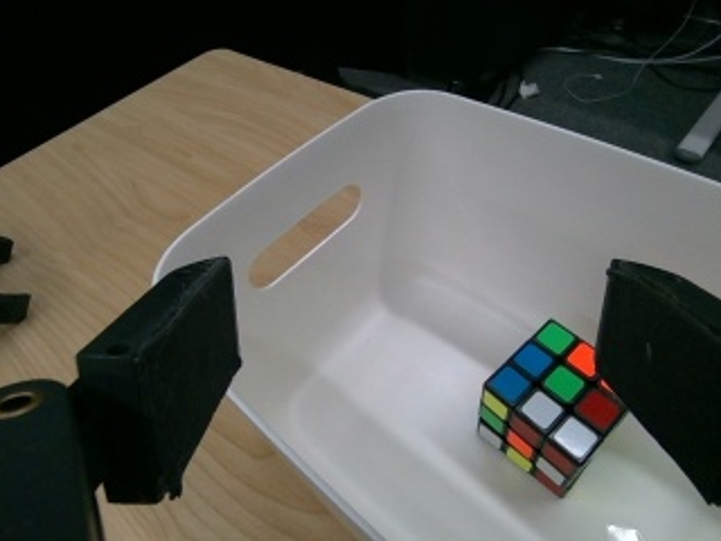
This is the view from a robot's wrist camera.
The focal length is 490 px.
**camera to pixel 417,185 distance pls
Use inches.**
11.9 in, roughly.

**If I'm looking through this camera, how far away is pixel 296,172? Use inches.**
The depth is 9.6 in.

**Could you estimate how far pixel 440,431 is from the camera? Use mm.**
I'd estimate 288 mm.

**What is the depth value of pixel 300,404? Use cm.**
Roughly 31.1 cm from the viewpoint.

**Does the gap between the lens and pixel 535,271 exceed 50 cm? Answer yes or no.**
No

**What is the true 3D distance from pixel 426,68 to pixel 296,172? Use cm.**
Close to 161.3 cm.

